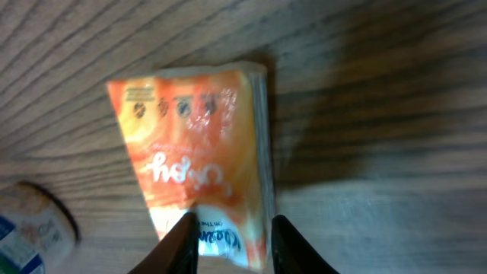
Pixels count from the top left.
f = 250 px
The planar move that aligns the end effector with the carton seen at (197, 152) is 14 mm left and 32 mm up.
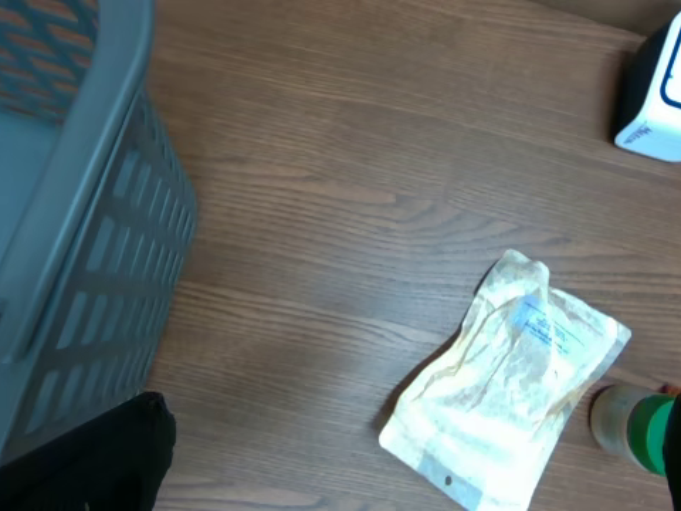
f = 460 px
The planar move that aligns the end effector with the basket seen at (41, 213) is 120 mm left and 17 mm up.
